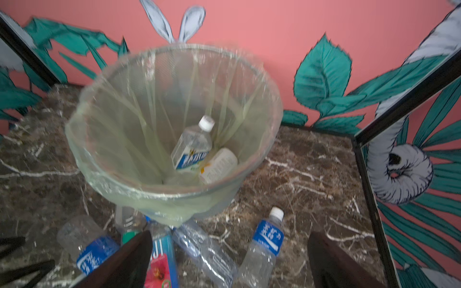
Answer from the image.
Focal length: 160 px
Prompt: Which is farther from the tips of the gripper's fingers, the bag located at (104, 174) or the white-label bottle located at (218, 164)?
Response: the white-label bottle

Prompt: On the image's horizontal axis, does the white-cap bottle located at (192, 147) fall left or right of the bag located at (104, 174)?
Response: right

Prompt: depth check: moving the white-cap bottle located at (192, 147) to the bag located at (104, 174), does it go closer to the camera or farther from it?
Response: closer

